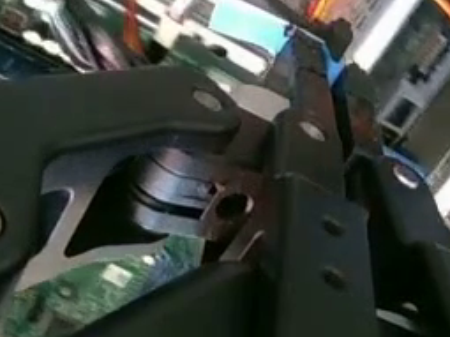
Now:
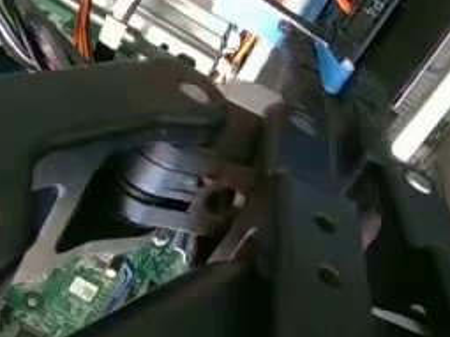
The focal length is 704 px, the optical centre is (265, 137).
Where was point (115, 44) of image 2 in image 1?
[169, 46]
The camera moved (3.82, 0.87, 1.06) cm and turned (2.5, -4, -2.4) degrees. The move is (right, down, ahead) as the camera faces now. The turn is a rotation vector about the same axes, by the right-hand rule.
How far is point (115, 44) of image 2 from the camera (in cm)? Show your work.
In image 1: (169, 46)
Lens distortion: small
With the camera's turn undone = (169, 46) rotated by (-2.5, 4, 2.4) degrees = (222, 75)
Shift in x = 222 - 115 = 107 px
Pixels from centre = 222 - 265 = -43 px
Depth = (focal length * move right - pixels from centre * move ahead) / shift = (704 * 3.82 - (-43) * 1.06) / 107 = (2689.28 - (-45.58)) / 107 = 2734.86 / 107 = 25.6 cm
